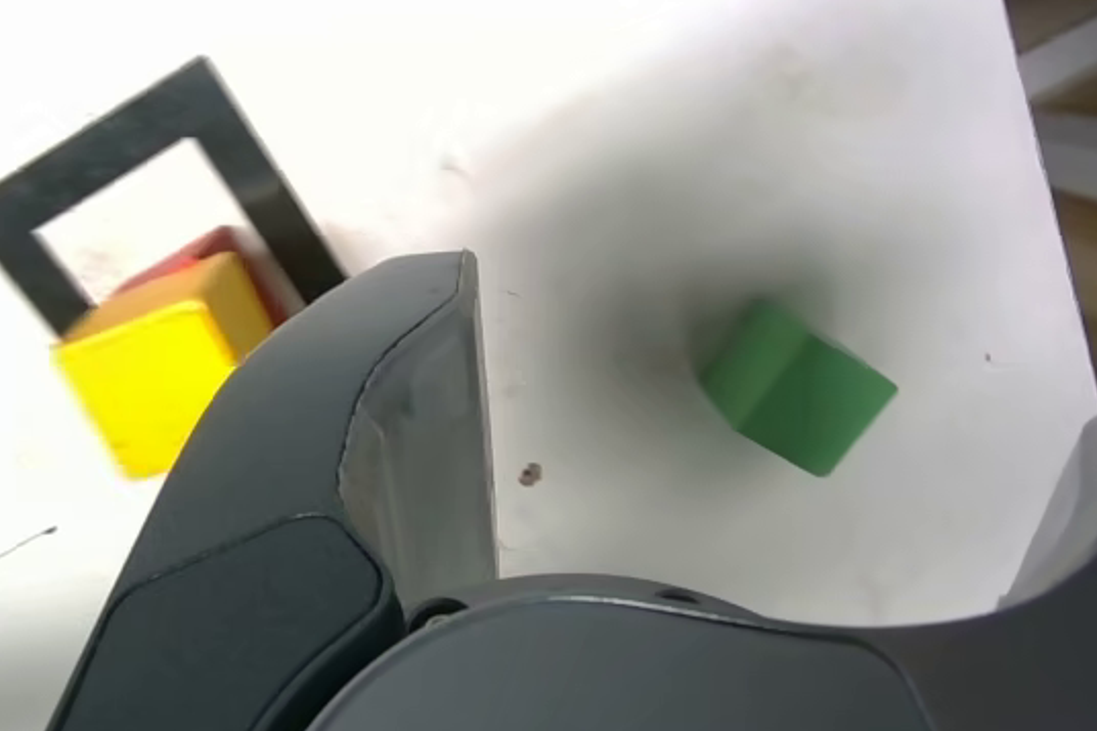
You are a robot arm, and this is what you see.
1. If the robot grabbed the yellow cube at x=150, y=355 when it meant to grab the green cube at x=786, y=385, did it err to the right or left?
Left.
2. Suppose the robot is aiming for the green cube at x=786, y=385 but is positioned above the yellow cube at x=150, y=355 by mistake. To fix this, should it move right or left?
Right.
